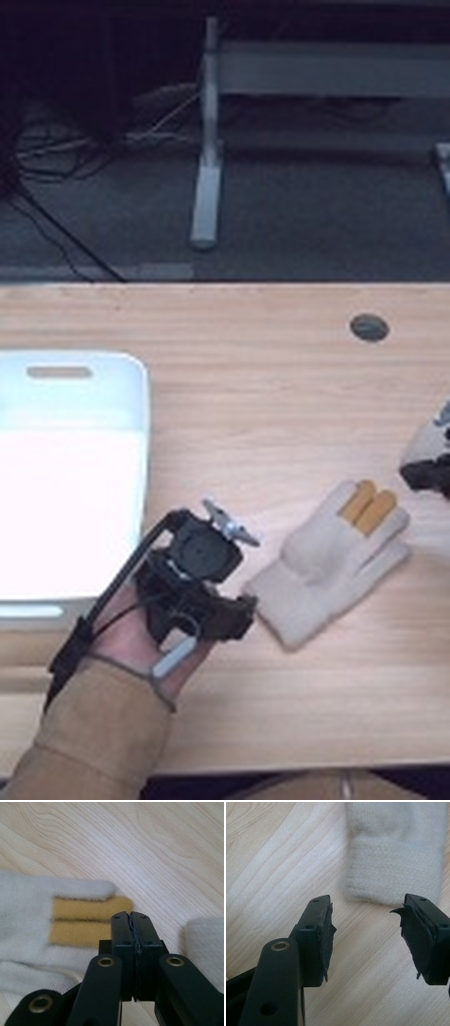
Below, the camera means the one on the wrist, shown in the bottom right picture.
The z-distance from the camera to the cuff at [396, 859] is 17.6 centimeters.
